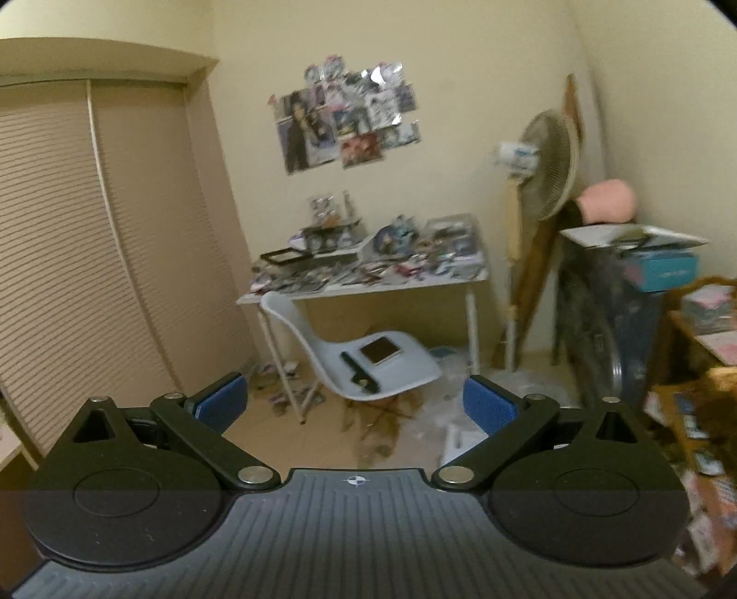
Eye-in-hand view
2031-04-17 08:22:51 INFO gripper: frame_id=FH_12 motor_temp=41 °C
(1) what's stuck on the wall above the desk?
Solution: a collage of pictures is stuck on the wall above the desk.
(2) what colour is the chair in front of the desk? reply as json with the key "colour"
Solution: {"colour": "white"}
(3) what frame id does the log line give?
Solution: the frame id in the log line is FH_12.
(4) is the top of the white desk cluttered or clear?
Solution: cluttered with small items
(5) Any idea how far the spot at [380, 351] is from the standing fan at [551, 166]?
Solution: approximately 3 ft
